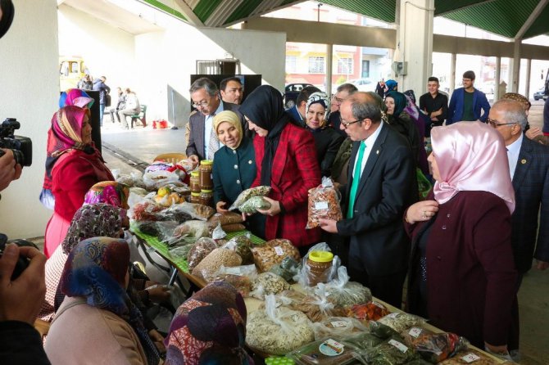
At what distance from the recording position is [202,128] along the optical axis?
4547 millimetres

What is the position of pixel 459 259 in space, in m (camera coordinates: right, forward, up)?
(0.74, 2.04, -0.31)

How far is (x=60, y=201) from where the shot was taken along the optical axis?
117 inches

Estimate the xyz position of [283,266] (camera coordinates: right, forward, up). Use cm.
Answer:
(4, 245, -41)

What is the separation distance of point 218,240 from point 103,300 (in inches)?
53.7

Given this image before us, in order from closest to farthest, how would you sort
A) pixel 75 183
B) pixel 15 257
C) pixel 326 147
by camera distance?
pixel 15 257, pixel 75 183, pixel 326 147

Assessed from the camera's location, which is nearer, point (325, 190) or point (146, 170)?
point (325, 190)

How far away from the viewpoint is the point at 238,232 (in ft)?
10.6

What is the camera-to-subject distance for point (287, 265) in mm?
2443

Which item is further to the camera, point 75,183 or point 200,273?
point 75,183

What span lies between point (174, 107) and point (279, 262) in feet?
51.6

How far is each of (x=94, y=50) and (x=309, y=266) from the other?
20.3 metres

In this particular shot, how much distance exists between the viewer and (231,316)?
1258mm

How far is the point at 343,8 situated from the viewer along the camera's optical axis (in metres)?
19.8

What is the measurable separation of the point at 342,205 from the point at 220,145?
1.76m

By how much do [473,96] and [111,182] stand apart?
6633 millimetres

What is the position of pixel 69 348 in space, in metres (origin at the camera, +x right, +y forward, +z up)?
(-0.60, 1.47, -0.48)

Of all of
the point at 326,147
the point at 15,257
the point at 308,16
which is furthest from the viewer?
the point at 308,16

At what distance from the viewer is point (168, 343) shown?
1.28 m

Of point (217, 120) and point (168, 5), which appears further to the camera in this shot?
point (168, 5)

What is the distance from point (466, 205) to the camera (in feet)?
6.51

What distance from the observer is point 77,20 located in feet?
65.5

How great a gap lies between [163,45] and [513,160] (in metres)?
16.3
